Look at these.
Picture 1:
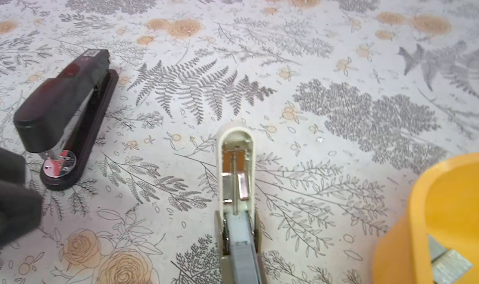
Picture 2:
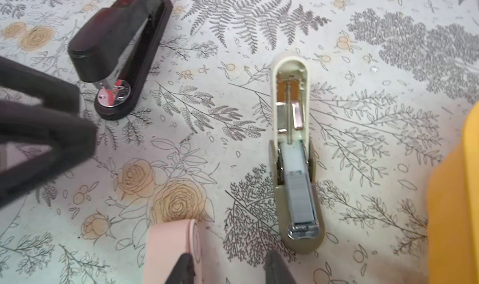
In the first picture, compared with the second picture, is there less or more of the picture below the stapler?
Less
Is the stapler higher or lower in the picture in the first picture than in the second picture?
Lower
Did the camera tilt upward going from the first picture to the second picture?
No
